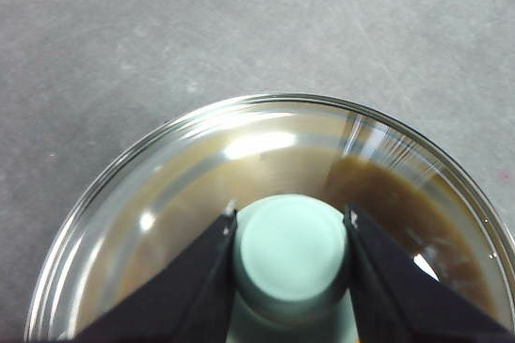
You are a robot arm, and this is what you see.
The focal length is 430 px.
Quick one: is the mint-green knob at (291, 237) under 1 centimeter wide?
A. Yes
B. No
B
